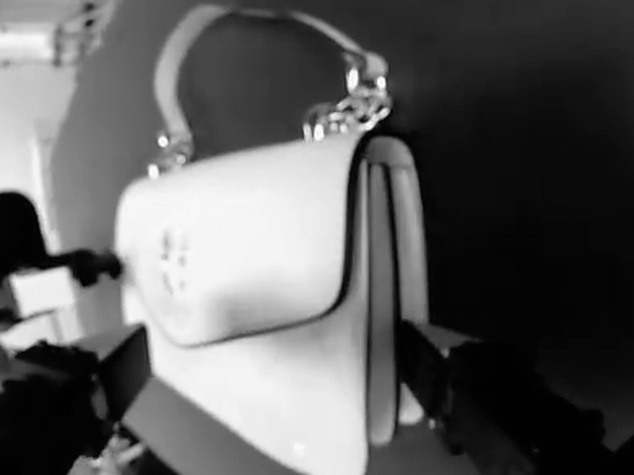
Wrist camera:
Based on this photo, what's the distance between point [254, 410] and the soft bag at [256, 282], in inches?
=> 2.5
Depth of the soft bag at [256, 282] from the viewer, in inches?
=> 4.9
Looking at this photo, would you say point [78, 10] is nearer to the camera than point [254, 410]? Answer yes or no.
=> no
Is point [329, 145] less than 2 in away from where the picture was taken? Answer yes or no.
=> no
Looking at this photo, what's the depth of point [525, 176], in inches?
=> 4.3
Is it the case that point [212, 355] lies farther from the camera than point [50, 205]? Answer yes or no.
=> no
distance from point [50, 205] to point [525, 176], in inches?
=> 109.1
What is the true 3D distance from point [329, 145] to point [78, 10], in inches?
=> 152.1
